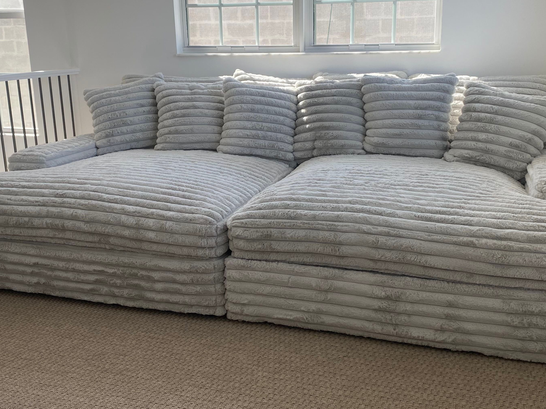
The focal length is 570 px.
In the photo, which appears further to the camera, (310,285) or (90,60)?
(90,60)

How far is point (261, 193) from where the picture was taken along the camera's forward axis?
2348 millimetres

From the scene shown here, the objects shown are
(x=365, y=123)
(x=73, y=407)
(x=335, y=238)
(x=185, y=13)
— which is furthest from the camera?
(x=185, y=13)

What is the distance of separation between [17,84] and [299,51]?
1.92 metres

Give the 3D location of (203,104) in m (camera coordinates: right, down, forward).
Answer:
(-0.38, -0.55, 3.19)

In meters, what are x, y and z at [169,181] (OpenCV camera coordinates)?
(-0.44, -0.10, 2.46)

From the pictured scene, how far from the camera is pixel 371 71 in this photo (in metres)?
3.44

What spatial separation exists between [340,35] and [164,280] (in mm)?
2068

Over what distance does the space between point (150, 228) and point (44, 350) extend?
0.57 metres

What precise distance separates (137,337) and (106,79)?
246cm

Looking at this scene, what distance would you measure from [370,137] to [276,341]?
1246 millimetres

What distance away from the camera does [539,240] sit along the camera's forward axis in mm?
1818

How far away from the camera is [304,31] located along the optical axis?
3.61m

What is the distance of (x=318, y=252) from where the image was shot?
2059mm

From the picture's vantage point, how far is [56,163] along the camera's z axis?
2.95 meters

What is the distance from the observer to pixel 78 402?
1737 millimetres

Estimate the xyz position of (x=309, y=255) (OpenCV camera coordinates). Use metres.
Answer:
(0.13, 0.18, 2.08)

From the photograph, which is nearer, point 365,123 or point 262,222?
point 262,222

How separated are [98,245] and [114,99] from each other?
1243mm

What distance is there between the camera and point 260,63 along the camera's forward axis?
12.0 feet

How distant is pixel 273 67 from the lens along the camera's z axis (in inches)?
143

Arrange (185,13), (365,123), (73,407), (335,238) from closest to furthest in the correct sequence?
(73,407) < (335,238) < (365,123) < (185,13)
